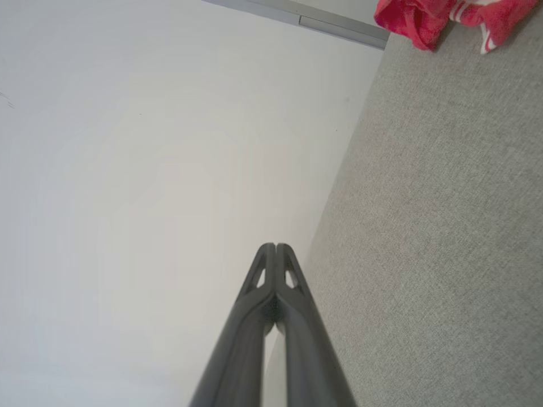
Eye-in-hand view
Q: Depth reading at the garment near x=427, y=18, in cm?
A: 20.5 centimetres
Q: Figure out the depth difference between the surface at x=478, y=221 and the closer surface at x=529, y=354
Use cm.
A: 3.6 centimetres
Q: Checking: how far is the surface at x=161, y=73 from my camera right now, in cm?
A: 49.4 centimetres
